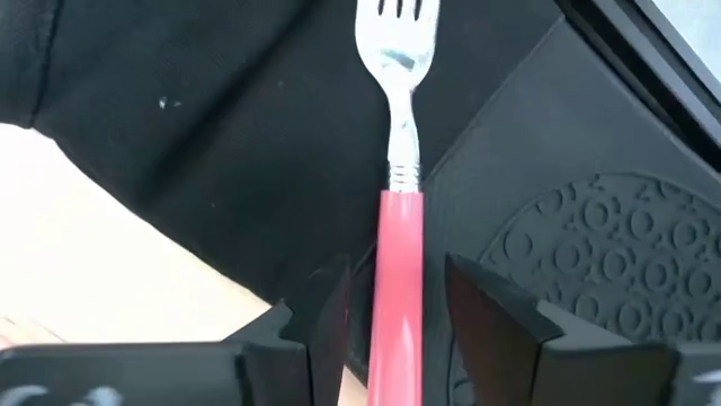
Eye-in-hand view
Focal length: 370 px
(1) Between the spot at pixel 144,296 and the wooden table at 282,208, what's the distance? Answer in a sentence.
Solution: This photo doesn't show any wooden table.
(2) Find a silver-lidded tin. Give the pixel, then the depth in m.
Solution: I'd need a view that shows the silver-lidded tin, and this one doesn't.
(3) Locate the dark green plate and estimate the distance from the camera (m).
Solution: This image doesn't seem to have a dark green plate in it.
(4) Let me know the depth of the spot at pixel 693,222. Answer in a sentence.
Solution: Its depth is about 0.148 meters.
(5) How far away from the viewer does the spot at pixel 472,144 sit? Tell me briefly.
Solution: Depth: 0.127 meters.
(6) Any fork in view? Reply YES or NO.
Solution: YES.
